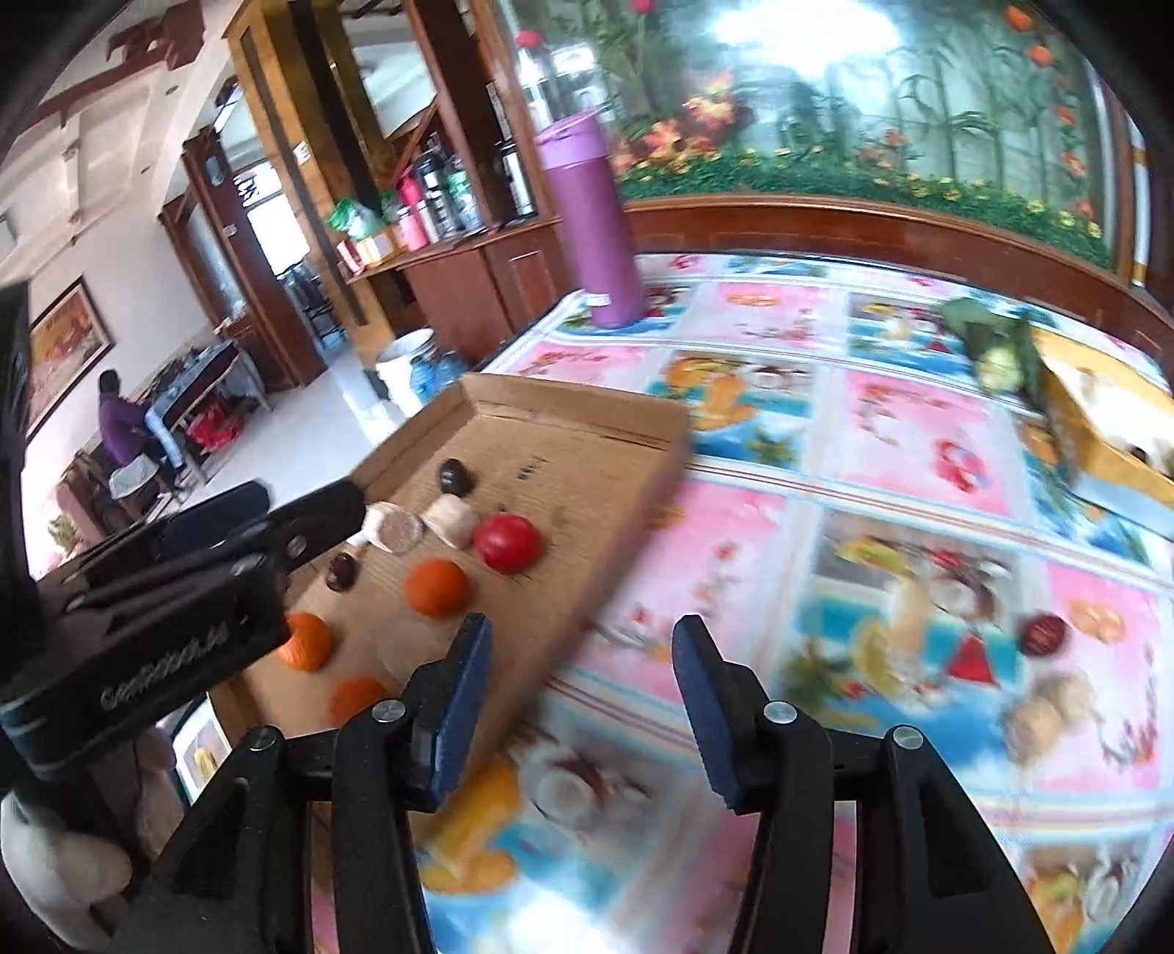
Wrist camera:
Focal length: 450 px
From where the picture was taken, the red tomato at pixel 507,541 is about 22.4cm away.
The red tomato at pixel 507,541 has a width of 3.1cm.
